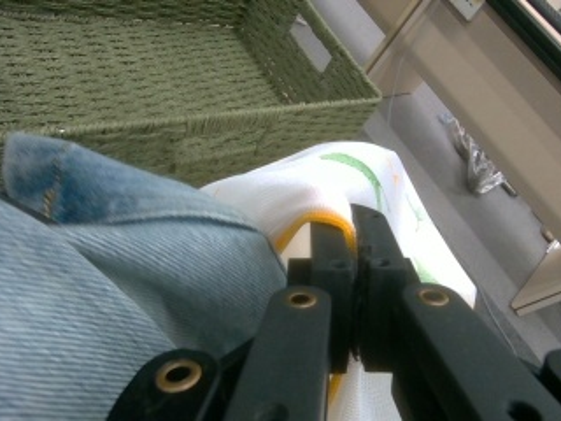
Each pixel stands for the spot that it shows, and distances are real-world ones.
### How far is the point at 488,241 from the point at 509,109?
66 cm or so.

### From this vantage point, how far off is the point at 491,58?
Looks like 130 cm.

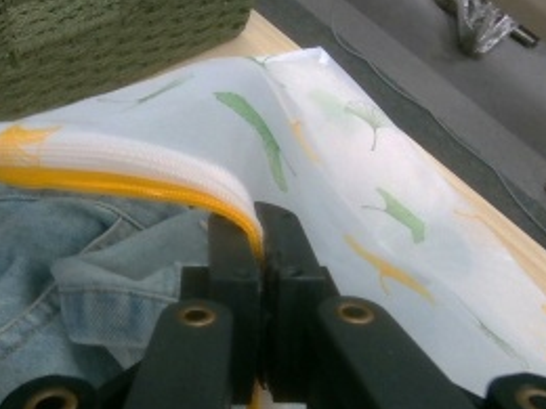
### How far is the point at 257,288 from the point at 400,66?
173 cm or so.

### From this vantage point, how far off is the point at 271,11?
Looks like 160 cm.

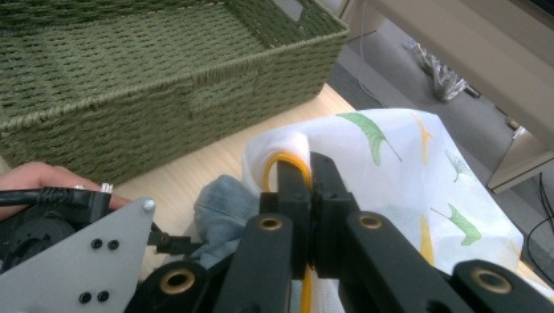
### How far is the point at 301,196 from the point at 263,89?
28 cm or so.

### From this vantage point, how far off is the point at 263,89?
Looks like 34 cm.

